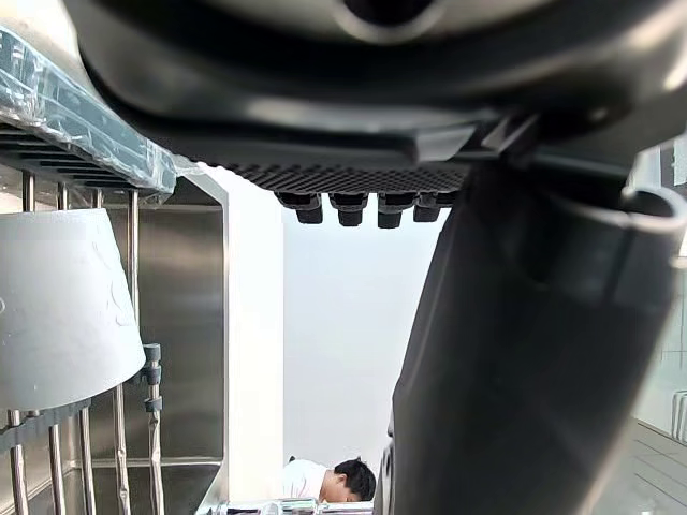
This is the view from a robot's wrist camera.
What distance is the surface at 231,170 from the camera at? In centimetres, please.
~6.9 centimetres.
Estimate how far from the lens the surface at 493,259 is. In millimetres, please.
~49 millimetres.
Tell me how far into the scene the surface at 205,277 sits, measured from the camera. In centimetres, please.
~45.9 centimetres.
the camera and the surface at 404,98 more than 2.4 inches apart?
No.
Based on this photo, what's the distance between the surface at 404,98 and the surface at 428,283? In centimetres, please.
~3.3 centimetres.
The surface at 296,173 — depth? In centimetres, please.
~7.3 centimetres.
